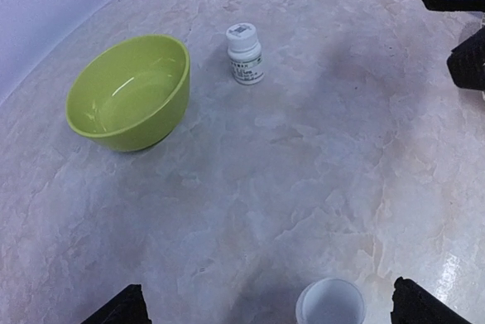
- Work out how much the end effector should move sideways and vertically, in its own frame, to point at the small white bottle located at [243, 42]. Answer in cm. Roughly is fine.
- 2 centimetres left, then 7 centimetres up
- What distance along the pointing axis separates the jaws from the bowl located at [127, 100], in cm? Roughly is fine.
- 18 centimetres
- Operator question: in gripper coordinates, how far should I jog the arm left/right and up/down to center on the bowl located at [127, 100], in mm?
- 128 millimetres left, then 25 millimetres up
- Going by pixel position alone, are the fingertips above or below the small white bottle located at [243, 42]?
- below
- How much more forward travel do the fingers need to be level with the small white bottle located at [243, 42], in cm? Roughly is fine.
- 18 centimetres
